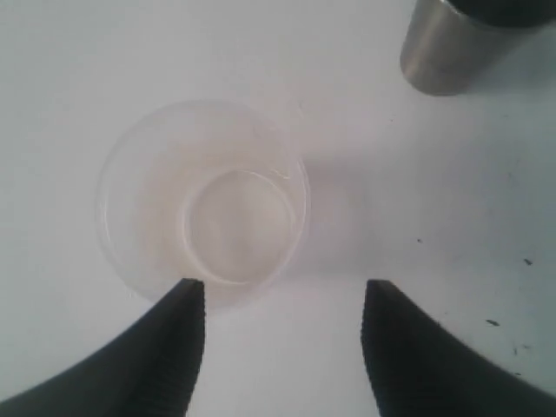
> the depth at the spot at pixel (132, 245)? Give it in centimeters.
28.6 cm.
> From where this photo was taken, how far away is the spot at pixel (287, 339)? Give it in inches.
12.4 in.
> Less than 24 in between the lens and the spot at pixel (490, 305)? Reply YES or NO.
YES.
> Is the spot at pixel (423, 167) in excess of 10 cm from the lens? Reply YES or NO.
YES.
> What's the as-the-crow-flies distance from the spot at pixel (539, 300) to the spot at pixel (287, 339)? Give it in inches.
7.1 in.
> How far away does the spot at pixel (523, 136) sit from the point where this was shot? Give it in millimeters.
334 mm.
